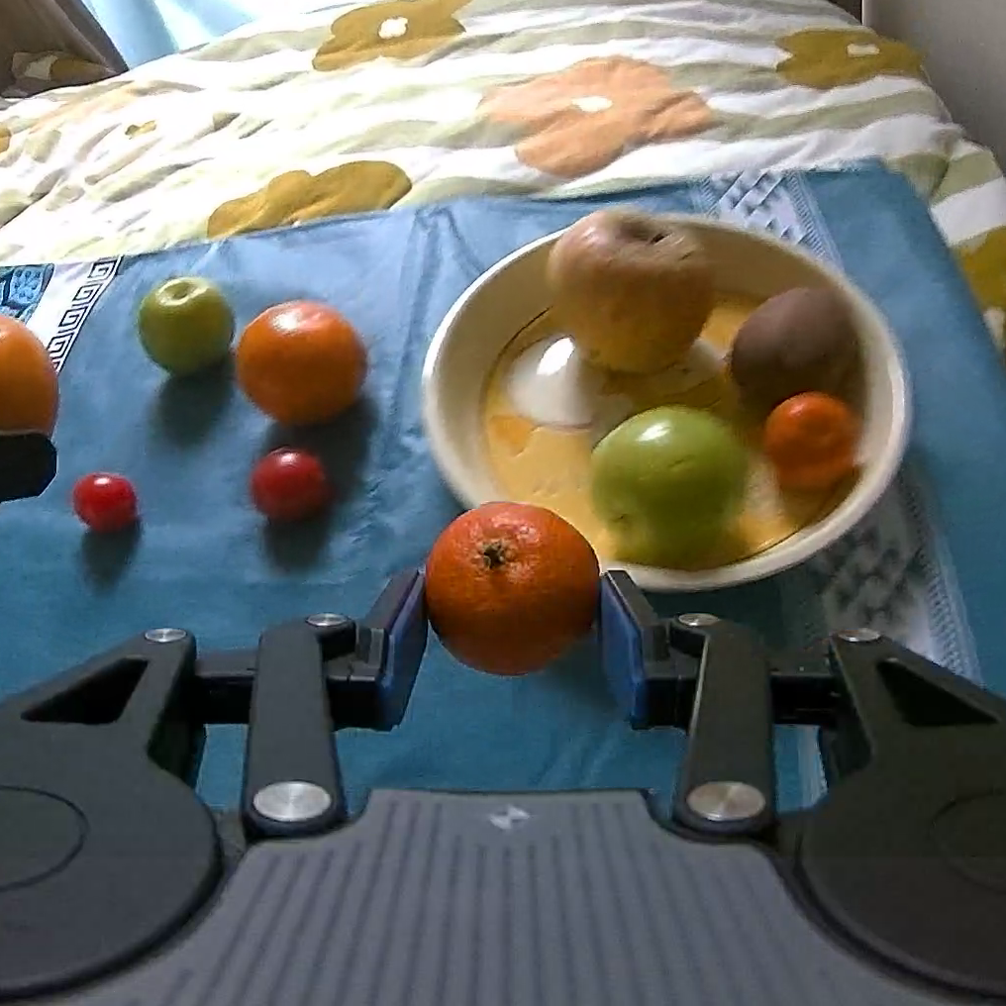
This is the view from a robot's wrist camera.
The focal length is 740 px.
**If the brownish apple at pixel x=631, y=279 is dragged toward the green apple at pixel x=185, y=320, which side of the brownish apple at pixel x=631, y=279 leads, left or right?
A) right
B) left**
B

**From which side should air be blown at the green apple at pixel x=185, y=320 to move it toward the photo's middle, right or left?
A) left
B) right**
A

